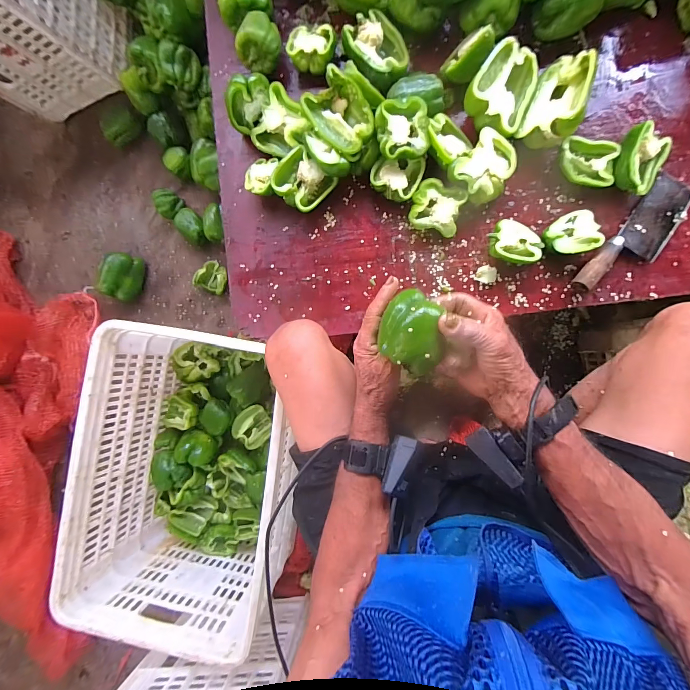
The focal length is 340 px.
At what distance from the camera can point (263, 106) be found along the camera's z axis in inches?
21.50

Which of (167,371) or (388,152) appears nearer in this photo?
(388,152)

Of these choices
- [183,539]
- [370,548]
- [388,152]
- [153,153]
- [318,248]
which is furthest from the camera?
[153,153]

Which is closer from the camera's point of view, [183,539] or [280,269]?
[280,269]

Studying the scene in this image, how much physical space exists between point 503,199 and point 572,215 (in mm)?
103

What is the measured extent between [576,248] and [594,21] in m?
0.365

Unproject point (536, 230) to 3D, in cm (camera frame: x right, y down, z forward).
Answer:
(30.3, -18.2, 52.8)

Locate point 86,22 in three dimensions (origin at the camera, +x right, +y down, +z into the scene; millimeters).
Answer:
(-595, -744, 791)

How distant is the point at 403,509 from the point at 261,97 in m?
0.655

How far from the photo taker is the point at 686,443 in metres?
0.381

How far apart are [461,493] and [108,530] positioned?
73.1 centimetres

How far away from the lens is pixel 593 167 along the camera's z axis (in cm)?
50.6

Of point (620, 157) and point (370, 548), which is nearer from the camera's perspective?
point (370, 548)

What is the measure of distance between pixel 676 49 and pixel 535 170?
11.33 inches

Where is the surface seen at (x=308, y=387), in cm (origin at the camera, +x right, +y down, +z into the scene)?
(-4.7, 5.6, 44.3)

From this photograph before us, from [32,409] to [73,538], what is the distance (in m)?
0.552

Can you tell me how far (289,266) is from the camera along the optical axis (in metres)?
0.556

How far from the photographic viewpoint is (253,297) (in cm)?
56.2

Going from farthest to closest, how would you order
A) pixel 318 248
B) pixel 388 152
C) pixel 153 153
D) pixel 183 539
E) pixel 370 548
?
pixel 153 153
pixel 183 539
pixel 318 248
pixel 388 152
pixel 370 548

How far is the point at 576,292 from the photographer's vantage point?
0.515 metres

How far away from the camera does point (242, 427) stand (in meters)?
0.795

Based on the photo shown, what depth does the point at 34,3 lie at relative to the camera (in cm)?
69.6

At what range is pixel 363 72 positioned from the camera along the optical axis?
1.712 feet
